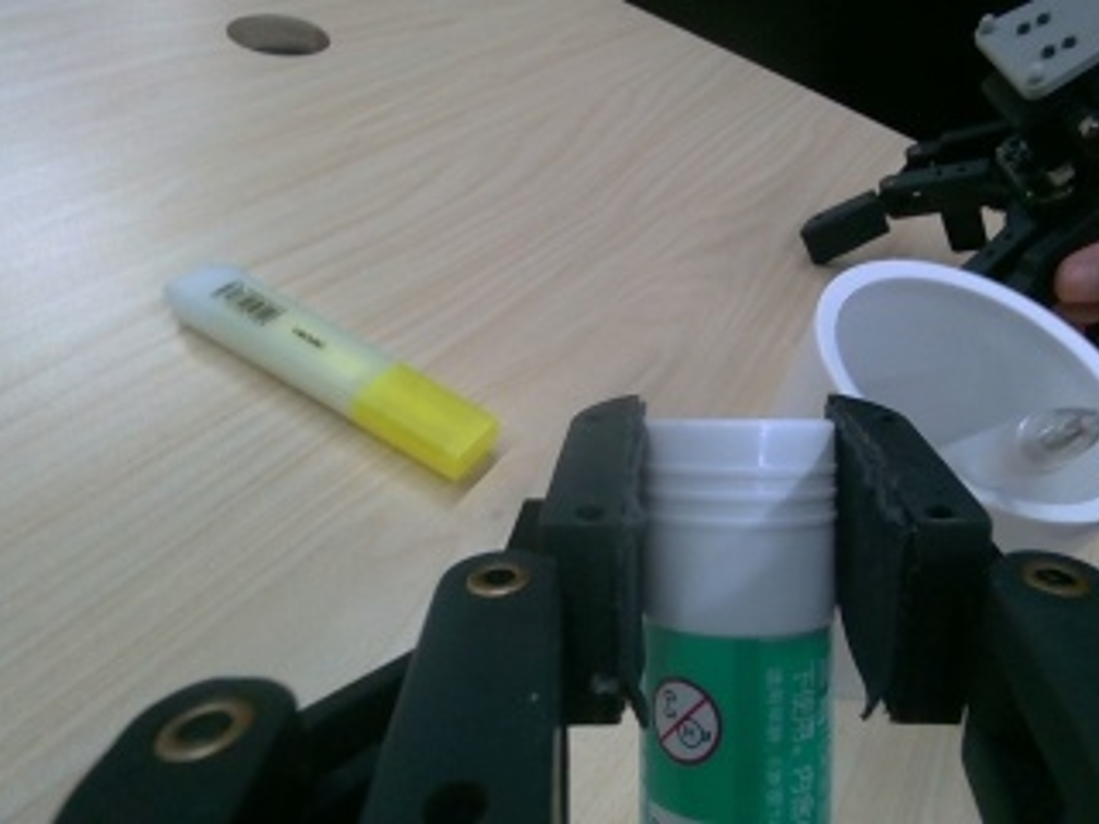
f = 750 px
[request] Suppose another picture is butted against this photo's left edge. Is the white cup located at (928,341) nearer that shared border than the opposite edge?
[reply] no
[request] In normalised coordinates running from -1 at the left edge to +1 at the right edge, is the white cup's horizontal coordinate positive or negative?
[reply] positive
